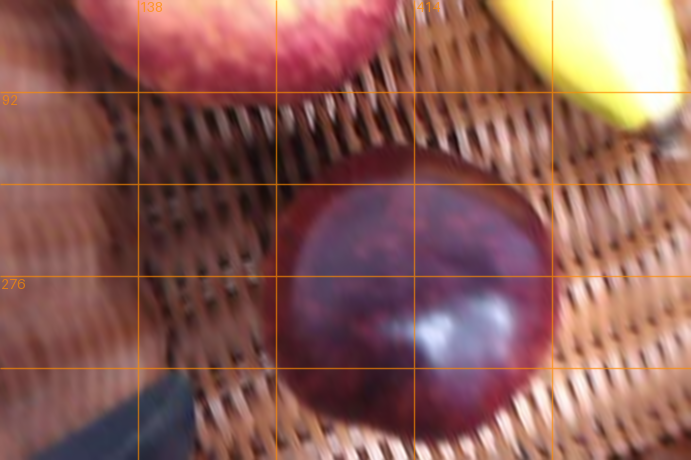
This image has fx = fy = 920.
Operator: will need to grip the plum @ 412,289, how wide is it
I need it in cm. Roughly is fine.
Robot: 6
